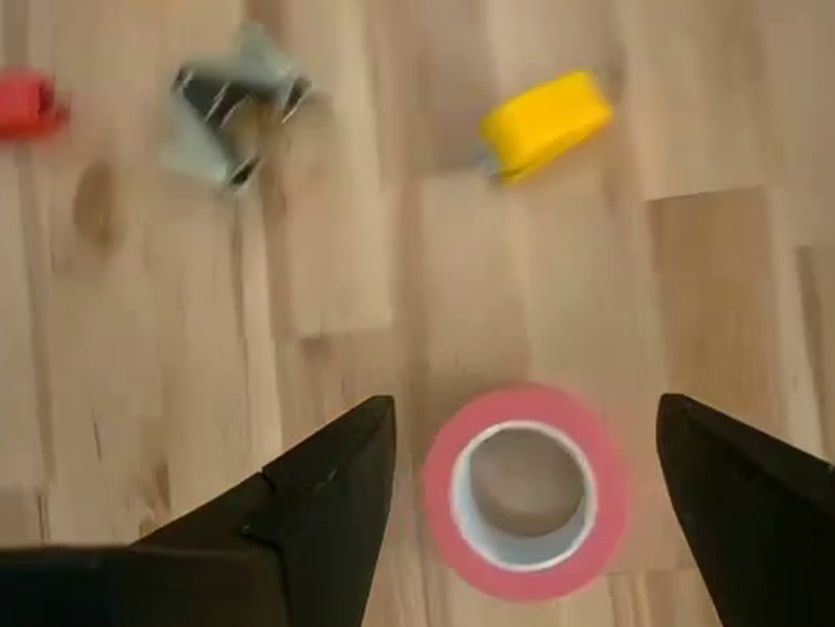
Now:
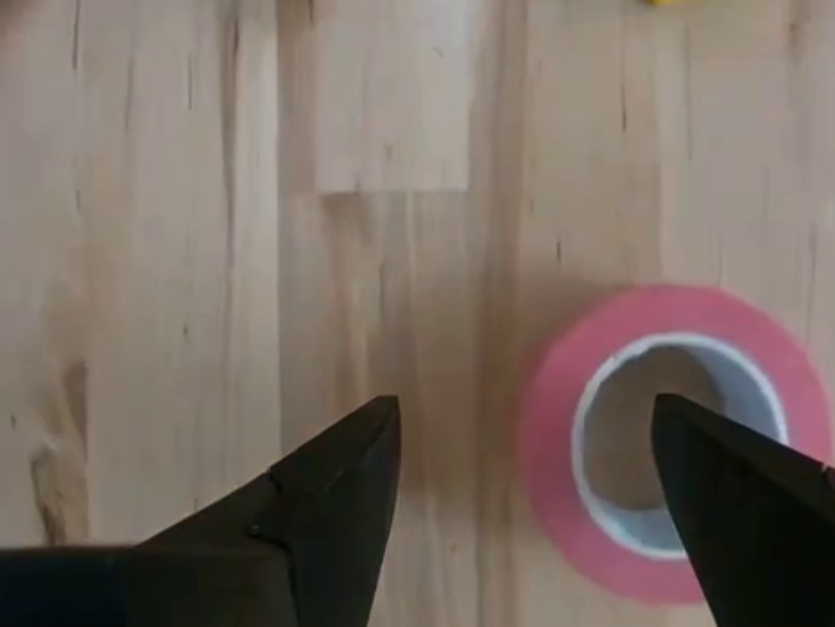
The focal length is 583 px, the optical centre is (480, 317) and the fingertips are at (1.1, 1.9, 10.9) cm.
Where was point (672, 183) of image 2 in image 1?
[531, 308]
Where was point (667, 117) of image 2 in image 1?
[522, 262]
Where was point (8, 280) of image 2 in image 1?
[118, 413]
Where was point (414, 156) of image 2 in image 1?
[355, 307]
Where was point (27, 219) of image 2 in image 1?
[127, 374]
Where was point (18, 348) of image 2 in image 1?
[128, 457]
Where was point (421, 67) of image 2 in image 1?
[355, 245]
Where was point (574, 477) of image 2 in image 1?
[455, 518]
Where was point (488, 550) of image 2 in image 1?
[428, 568]
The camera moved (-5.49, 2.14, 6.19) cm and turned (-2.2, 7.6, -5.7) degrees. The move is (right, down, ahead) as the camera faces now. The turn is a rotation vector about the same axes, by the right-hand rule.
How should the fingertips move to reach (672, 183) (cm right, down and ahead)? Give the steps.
In image 1: (531, 308)
Lens distortion: small
With the camera's turn undone = (531, 308) rotated by (2.2, -7.6, 5.7) degrees = (455, 287)
Parallax in x = 455 - 672 = -217 px
Pixels from centre = 455 - 480 = -25 px
Depth = (focal length · move right - pixels from centre · move ahead) / parallax = (583 · (-5.49) - (-25) · 6.19) / (-217) = (-3200.67 - (-154.75)) / (-217) = -3045.92 / (-217) = 14.0 cm
Right of the camera = (x - centre x) · depth / focal length = (672 - 480) · 14.0 / 583 = 4.6 cm
Down from the camera = (y - centre y) · depth / focal length = (183 - 317) · 14.0 / 583 = -3.2 cm
Offset = (right, down, depth) - fingertips = (4.6, -3.2, 14.0) - (1.1, 1.9, 10.9) = (3.5, -5.1, 3.1) cm
Between the fingers? no
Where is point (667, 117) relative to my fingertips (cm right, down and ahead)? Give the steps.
In image 1: (522, 262)
Lens distortion: small
With the camera's turn undone = (522, 262) rotated by (2.2, -7.6, 5.7) degrees = (451, 240)
Parallax in x = 451 - 667 = -216 px
Pixels from centre = 451 - 480 = -29 px
Depth = (focal length · move right - pixels from centre · move ahead) / parallax = (583 · (-5.49) - (-29) · 6.19) / (-216) = (-3200.67 - (-179.51)) / (-216) = -3021.16 / (-216) = 14.0 cm
Right of the camera = (x - centre x) · depth / focal length = (667 - 480) · 14.0 / 583 = 4.5 cm
Down from the camera = (y - centre y) · depth / focal length = (117 - 317) · 14.0 / 583 = -4.8 cm
Offset = (right, down, depth) - fingertips = (4.5, -4.8, 14.0) - (1.1, 1.9, 10.9) = (3.4, -6.7, 3.1) cm
Between the fingers? no
